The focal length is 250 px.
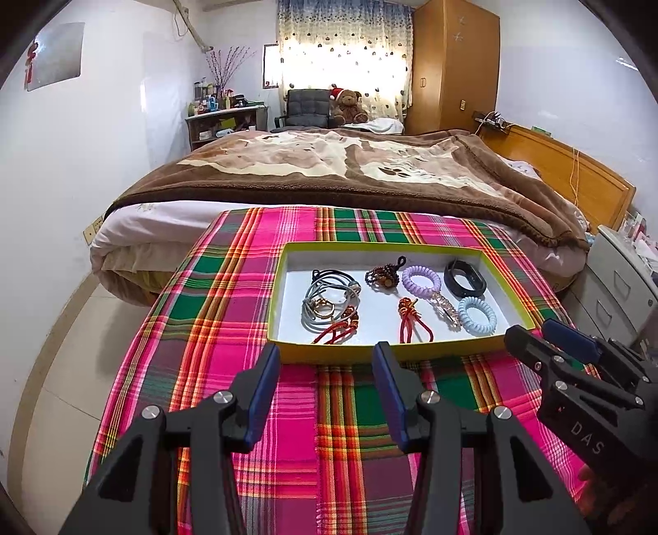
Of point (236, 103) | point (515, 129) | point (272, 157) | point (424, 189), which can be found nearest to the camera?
point (424, 189)

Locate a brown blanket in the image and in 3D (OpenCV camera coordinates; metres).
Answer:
[329,173], at (0.015, -0.363, 0.782)

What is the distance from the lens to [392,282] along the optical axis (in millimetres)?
284

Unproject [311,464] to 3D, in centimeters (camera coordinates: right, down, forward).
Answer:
(-0.9, 13.1, 14.9)

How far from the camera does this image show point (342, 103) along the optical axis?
2.013 metres

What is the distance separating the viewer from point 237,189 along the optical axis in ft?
1.840

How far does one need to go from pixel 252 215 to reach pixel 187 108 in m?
2.337

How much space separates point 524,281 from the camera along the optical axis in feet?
1.028

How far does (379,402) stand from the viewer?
0.189 metres

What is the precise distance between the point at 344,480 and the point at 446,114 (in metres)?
2.225

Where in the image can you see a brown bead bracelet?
[385,280]

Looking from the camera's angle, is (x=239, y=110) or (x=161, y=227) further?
(x=239, y=110)

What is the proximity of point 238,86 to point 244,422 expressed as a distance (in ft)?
9.567

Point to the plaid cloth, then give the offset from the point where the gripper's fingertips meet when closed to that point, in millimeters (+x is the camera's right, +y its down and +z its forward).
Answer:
(288, 432), offset (-27, 78, 37)

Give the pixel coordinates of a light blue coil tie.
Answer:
(478,314)

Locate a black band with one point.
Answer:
(465, 282)

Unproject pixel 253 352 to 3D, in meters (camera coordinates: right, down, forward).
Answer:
(-0.065, 0.063, 0.221)

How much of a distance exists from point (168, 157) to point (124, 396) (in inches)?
85.77

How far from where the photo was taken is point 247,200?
0.563 metres

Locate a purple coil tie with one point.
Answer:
(420, 278)

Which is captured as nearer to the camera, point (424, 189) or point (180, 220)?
point (180, 220)

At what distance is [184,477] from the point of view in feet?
0.407

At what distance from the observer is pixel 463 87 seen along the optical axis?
1337 millimetres
